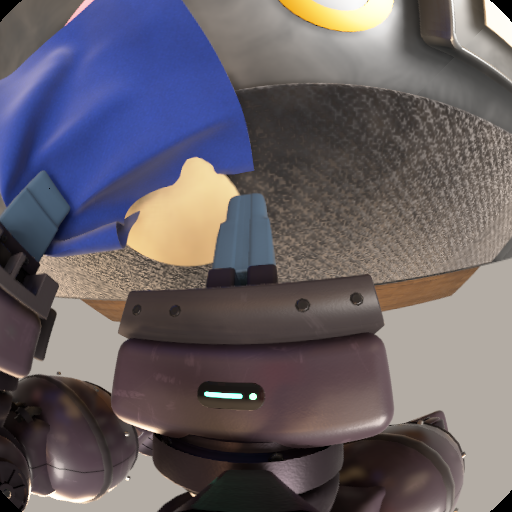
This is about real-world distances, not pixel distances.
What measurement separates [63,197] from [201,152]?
115 millimetres

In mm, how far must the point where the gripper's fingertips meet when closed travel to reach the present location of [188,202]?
92

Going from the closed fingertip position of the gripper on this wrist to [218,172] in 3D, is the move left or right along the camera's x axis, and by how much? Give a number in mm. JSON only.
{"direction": "left", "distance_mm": 29}

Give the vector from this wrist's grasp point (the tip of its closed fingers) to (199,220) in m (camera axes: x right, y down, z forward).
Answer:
(-0.056, -0.013, 0.081)

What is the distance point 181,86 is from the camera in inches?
4.33

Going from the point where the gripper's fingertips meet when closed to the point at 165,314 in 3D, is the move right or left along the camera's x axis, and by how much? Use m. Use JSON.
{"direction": "left", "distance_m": 0.029}

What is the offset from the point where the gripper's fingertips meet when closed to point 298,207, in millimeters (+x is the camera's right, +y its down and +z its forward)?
(45, -25, 72)

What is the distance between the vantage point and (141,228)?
0.711ft

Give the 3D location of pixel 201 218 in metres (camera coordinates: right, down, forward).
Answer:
(-0.056, -0.039, 0.208)

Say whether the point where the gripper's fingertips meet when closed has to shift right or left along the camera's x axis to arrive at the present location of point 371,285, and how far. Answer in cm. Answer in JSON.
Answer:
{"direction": "right", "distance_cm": 4.1}

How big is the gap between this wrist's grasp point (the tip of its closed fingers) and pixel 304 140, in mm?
82

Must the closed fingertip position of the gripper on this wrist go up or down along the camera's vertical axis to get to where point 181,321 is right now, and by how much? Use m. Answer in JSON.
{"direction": "down", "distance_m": 0.046}

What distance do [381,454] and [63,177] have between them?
0.277 metres

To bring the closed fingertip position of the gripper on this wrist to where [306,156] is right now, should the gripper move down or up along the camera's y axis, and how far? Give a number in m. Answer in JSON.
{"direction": "up", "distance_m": 0.059}

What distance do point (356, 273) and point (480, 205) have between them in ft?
0.767

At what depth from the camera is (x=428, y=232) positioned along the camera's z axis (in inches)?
8.66

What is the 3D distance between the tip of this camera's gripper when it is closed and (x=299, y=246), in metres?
0.132

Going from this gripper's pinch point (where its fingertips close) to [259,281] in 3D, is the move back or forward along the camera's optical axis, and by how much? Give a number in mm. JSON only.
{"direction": "back", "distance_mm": 53}

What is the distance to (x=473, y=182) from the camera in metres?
0.145

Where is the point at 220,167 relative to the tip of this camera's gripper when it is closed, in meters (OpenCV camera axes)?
(-0.027, -0.050, 0.032)
